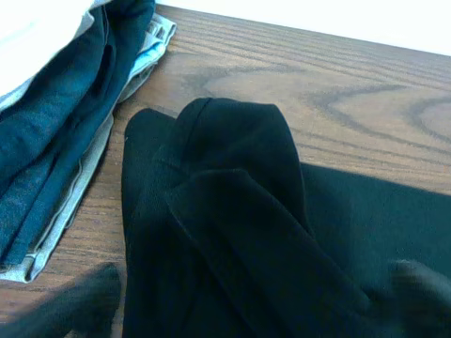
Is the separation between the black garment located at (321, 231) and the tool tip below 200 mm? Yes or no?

Yes.

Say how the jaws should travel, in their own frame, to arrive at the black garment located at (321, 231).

Right by 46 mm, then down by 62 mm, then forward by 104 mm.

